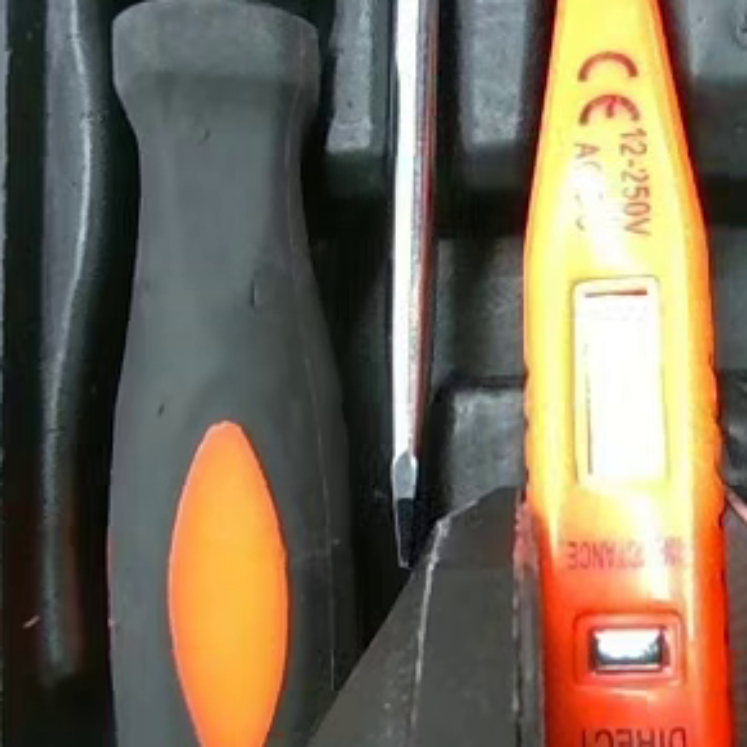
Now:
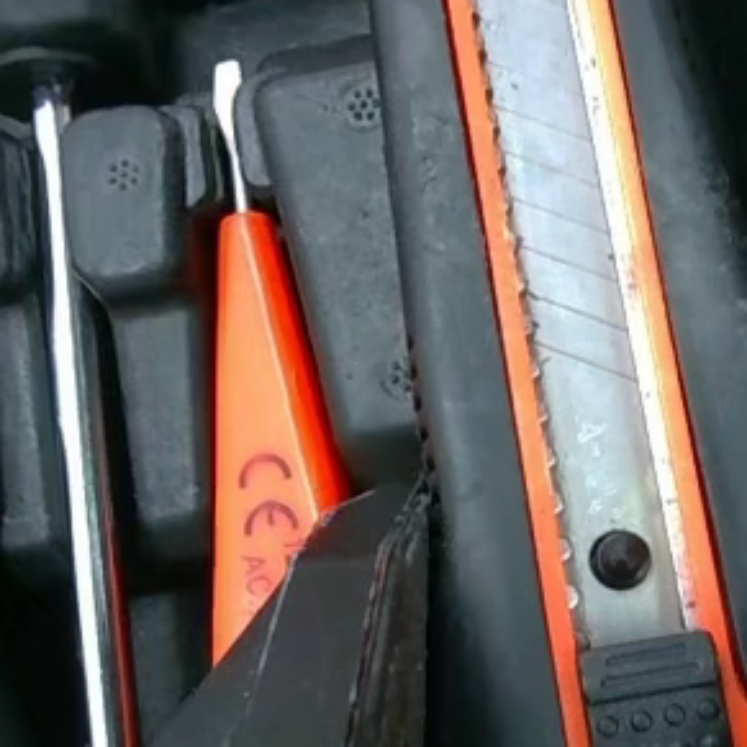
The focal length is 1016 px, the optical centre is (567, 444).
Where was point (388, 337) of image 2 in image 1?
out of view
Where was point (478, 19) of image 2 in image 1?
out of view
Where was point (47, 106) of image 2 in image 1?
out of view
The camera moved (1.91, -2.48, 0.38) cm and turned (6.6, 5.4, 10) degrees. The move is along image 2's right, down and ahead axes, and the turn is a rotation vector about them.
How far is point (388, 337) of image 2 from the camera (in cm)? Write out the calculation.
Same point in image 1: out of view, so can't triangulate
Depth ≈ 10.6 cm
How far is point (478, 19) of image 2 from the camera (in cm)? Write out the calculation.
Same point in image 1: out of view, so can't triangulate
Depth ≈ 10.1 cm
